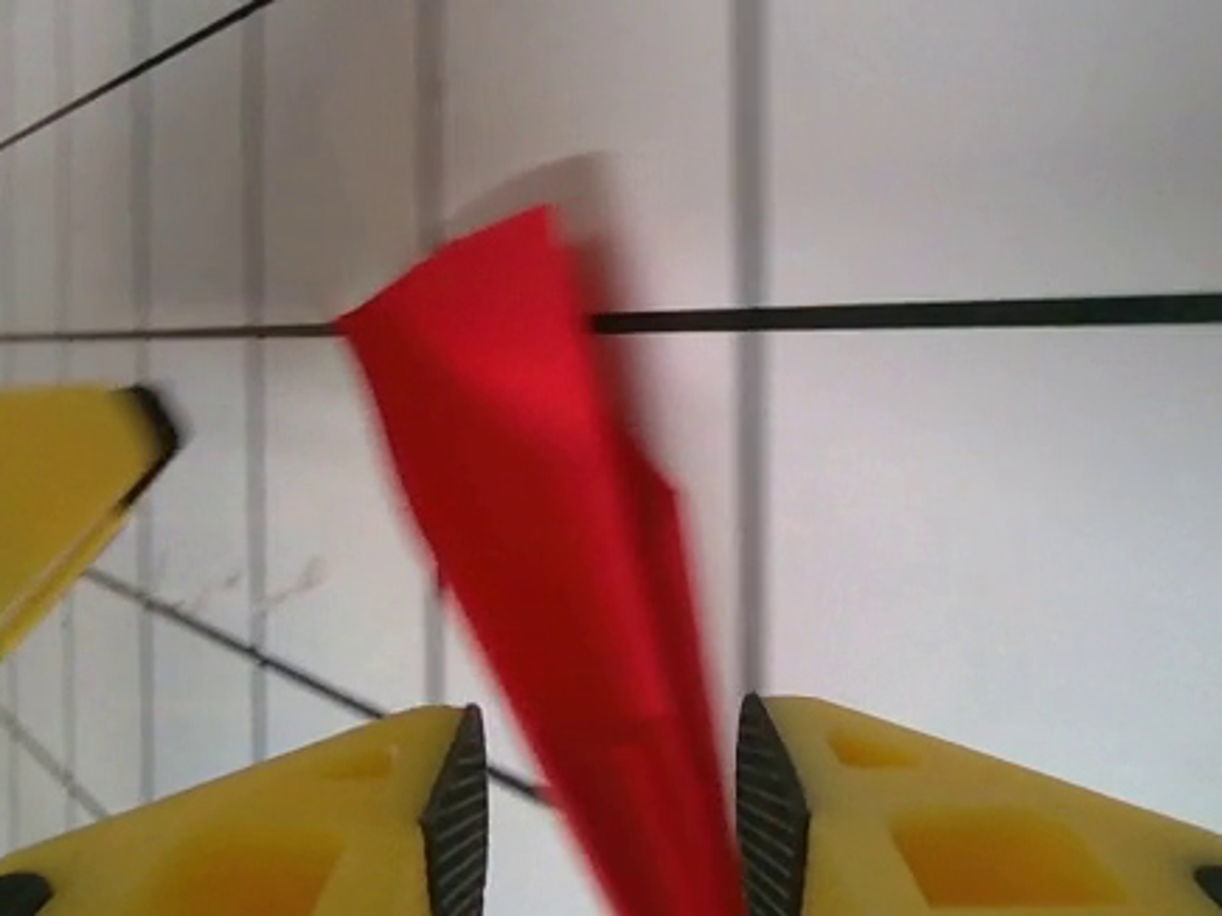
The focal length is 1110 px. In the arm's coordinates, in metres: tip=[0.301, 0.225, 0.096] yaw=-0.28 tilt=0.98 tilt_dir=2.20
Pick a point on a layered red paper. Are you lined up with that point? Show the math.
Layered red paper: at (543, 507)
Going straight down, the gripper lands at: (1092, 631)
Offset right in the image ≈ -0.103 m
Offset up in the image ≈ 0.013 m
Image right, in the arm's axes = (cos(yaw), sin(yaw)) = (cos(-0.28), sin(-0.28)) = (0.961, -0.276)
Image up, in the arm's axes = (-sin(yaw), cos(yaw)) = (0.276, 0.961)
Move = offset right · image right + offset up · image up = -0.103 · (0.961, -0.276) + 0.013 · (0.276, 0.961) = (-0.095, 0.041) m
Goal = tip + move = (0.301, 0.225) + (-0.095, 0.041) = (0.206, 0.266) m
Distance to move = √((-0.095)² + 0.041²) = 0.103 m
Lined up (within 0.02 m)? 0.103 ≥ 0.02, so no
